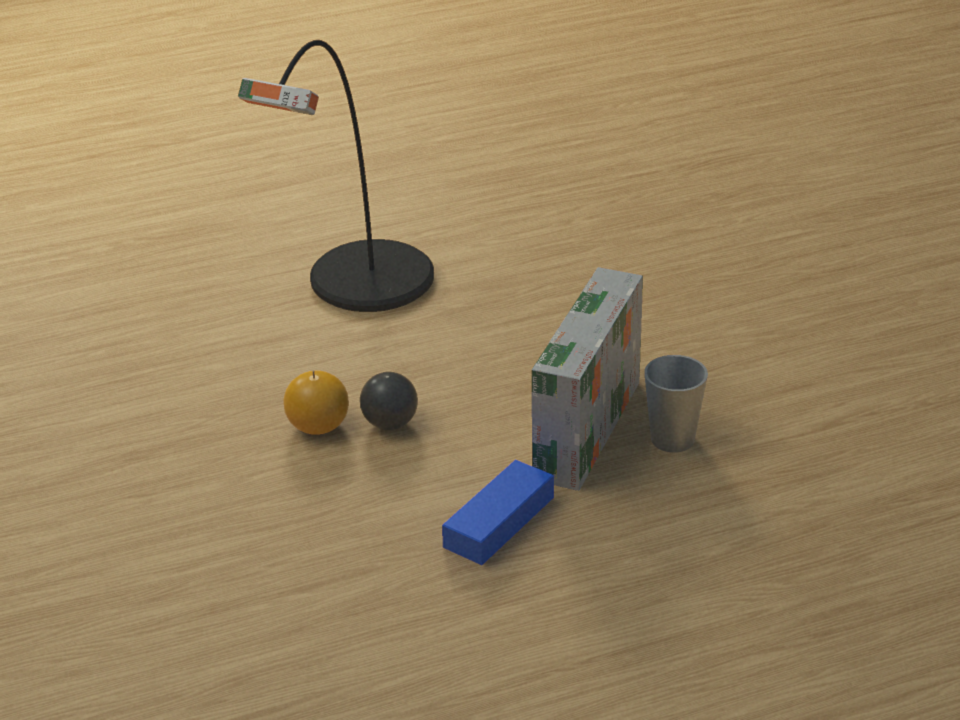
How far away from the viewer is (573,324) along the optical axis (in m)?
2.070

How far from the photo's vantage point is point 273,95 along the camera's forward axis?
6.849 feet

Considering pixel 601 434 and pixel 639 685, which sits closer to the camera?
pixel 639 685

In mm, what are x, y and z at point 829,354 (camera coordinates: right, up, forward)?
(441, 7, 2285)

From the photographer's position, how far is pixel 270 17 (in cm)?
317.4

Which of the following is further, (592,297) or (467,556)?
(592,297)

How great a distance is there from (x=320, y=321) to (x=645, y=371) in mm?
492

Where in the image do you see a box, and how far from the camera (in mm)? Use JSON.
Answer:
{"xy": [586, 376], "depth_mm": 2002}

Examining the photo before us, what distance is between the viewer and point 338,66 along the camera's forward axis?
2.221 metres

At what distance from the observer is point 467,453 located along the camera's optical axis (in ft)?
7.000

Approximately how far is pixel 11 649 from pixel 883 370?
109.6cm

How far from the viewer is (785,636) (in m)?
1.868

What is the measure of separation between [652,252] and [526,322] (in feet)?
0.804

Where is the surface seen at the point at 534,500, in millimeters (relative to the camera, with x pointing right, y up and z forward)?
(61, -157, 2021)

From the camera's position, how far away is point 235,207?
2.626 m

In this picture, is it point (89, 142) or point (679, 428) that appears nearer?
point (679, 428)

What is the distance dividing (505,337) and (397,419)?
0.832ft

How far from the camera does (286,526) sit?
79.95 inches

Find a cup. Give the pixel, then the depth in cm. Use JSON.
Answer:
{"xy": [674, 400], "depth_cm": 207.2}
